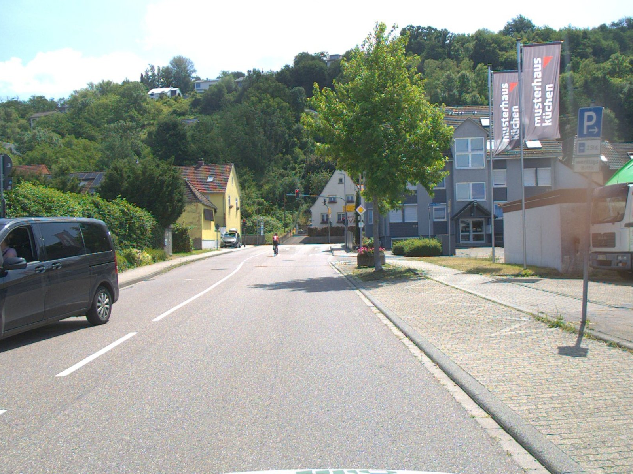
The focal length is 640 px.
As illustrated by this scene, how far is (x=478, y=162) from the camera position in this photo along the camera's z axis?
54.7 meters

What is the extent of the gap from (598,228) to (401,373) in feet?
43.8

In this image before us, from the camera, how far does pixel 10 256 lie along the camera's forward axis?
8.91 metres

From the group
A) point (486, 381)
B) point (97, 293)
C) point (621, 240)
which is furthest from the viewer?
point (621, 240)

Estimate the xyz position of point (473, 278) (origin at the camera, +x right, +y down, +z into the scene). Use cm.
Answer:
(451, 113, 1833)

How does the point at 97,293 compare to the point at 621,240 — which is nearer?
the point at 97,293

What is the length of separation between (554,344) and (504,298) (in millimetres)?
5055

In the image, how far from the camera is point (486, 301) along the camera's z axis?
501 inches

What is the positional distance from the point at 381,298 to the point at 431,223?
41.2m

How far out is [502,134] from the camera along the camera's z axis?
23.8 metres

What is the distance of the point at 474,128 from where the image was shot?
54606mm

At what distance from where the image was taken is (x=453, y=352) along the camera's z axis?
26.5 ft

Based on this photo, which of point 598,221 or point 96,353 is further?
point 598,221

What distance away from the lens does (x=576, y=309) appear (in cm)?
1094

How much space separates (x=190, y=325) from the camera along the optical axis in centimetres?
1083

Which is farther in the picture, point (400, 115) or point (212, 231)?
point (212, 231)

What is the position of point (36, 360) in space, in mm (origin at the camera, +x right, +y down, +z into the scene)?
(-3508, 1483, 7999)

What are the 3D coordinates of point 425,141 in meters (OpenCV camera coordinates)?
(3.71, -3.08, 21.62)

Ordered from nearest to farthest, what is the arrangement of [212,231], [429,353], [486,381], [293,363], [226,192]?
[486,381]
[293,363]
[429,353]
[212,231]
[226,192]

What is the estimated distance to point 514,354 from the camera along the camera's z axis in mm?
7720

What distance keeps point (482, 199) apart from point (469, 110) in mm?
10701

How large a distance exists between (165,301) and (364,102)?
30.6 feet

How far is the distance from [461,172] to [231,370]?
49.8m
